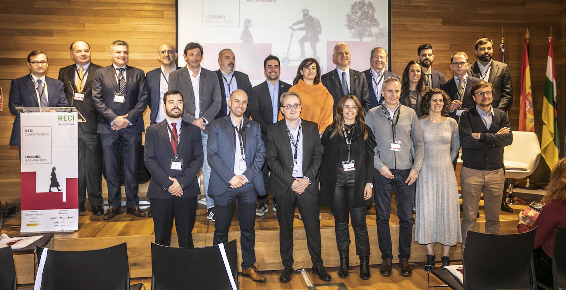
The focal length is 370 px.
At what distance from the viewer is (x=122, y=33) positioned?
5.25 meters

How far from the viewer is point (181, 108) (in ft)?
10.2

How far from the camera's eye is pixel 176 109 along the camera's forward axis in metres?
3.07

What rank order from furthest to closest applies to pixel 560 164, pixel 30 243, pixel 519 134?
pixel 519 134, pixel 30 243, pixel 560 164

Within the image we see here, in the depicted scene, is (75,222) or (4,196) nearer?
(75,222)

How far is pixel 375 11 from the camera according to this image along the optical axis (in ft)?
18.2

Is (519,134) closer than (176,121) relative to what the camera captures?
No

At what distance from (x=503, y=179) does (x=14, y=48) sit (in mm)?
6202

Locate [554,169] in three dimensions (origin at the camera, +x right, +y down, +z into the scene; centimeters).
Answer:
(181, 16, 246)

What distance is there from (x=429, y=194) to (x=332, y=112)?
123 centimetres

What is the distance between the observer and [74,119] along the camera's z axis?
351 cm

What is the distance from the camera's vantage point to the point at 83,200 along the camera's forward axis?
4.11 m

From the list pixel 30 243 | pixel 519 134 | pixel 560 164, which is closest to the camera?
pixel 560 164

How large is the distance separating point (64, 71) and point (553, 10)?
730 centimetres

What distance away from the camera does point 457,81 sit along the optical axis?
4.19m

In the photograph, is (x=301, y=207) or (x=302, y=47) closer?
(x=301, y=207)

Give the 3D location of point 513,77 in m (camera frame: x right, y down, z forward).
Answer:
(3.75, -1.10, 6.04)

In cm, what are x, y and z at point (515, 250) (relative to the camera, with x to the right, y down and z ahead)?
(129, 58, 206)

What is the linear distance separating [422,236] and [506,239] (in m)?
1.41

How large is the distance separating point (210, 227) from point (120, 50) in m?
2.07

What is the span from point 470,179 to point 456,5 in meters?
3.66

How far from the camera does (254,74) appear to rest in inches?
214

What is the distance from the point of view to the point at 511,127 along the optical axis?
242 inches
